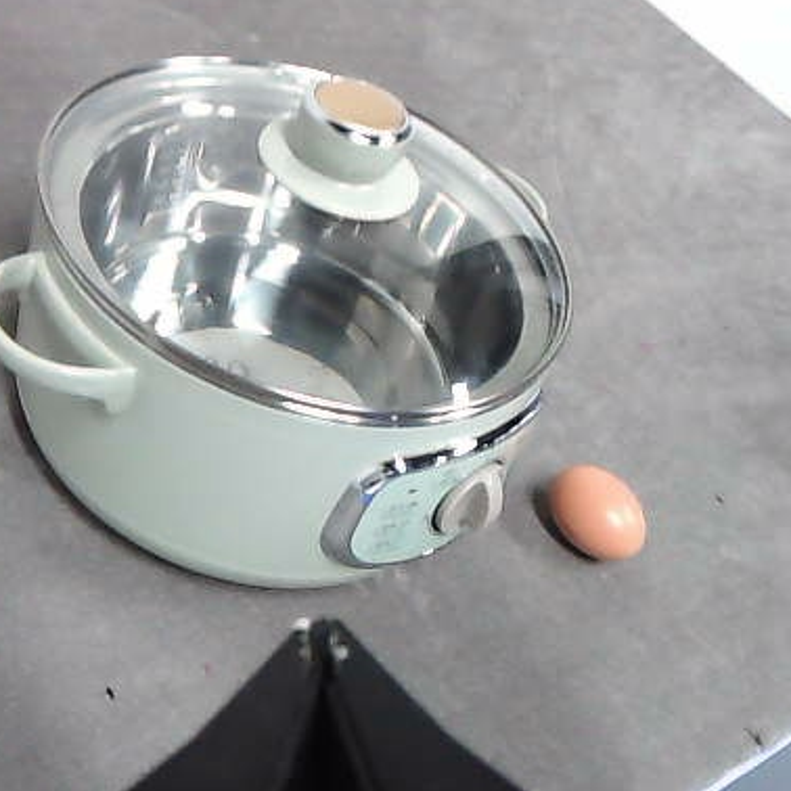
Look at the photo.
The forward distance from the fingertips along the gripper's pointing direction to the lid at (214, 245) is 0.402 m.
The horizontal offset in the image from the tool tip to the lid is 0.057 m to the left.
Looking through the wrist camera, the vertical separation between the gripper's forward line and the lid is 0.002 m up.
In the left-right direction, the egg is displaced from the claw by 0.146 m to the right.
